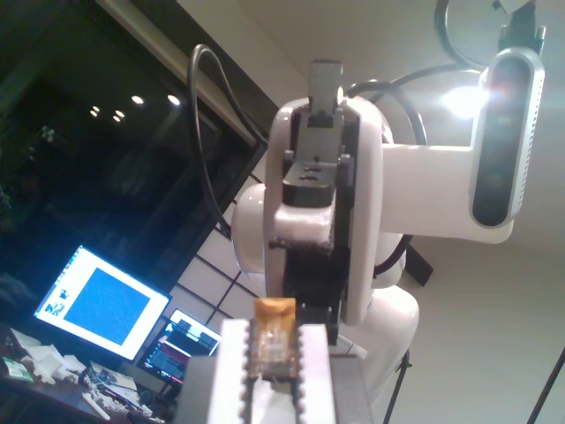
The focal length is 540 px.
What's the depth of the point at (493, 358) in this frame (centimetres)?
303.6 centimetres, roughly.
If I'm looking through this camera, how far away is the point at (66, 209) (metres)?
Close to 2.749 metres.
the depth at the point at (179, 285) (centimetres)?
About 299.3 centimetres from the camera.
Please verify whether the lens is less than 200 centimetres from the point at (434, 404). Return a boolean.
False
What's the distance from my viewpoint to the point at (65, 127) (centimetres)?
Depth: 272.4 centimetres.
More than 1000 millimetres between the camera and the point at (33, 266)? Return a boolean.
True
